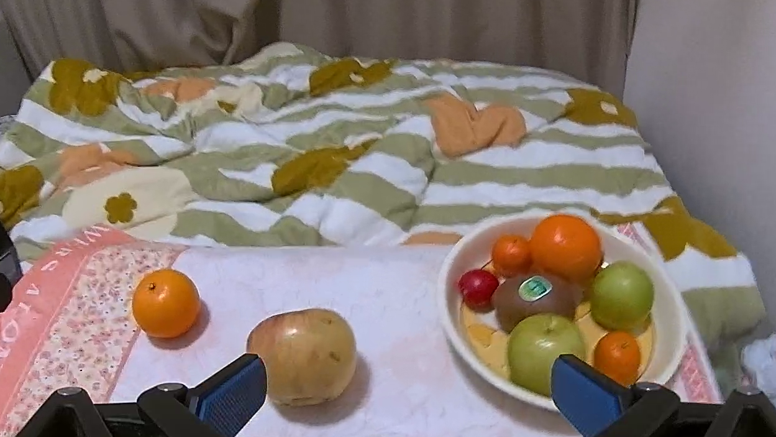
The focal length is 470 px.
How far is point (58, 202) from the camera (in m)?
0.753
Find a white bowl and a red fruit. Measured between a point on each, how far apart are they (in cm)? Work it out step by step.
White bowl: at (670, 317), depth ≈ 32.9 cm
Red fruit: at (476, 286), depth ≈ 35.7 cm
Offset in the image plane ≈ 16.0 cm
Depth offset = 35.7 − 32.9 = 2.8 cm
Total distance = √(offset in the image plane² + depth offset²) = √(16.0² + 2.8²) = 16.2 cm
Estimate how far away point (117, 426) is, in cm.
7.7
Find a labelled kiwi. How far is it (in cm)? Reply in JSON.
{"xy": [524, 294], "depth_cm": 32.4}
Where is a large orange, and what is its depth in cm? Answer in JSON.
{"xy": [166, 297], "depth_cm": 32.8}
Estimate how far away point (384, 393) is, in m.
0.317
